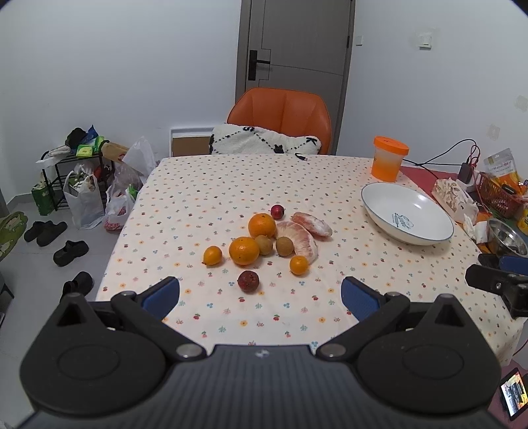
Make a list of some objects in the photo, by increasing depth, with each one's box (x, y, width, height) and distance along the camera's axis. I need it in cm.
- orange fruit: [289, 256, 20, 19]; 30.6 cm
- orange fruit: [229, 237, 31, 28]; 30.8 cm
- orange fruit: [203, 246, 19, 19]; 31.1 cm
- peeled pomelo segment: [276, 221, 42, 43]; 34.3 cm
- orange fruit: [248, 213, 28, 25]; 35.4 cm
- peeled pomelo segment: [290, 212, 43, 25]; 36.6 cm
- red cherry: [270, 205, 15, 15]; 40.8 cm
- white oval bowl: [361, 182, 93, 64]; 45.1 cm
- orange plastic container: [371, 136, 38, 46]; 55.8 cm
- black shoe: [61, 271, 32, 28]; 100.6 cm
- orange leather chair: [227, 87, 104, 67]; 105.8 cm
- black shoe: [53, 241, 36, 26]; 117.5 cm

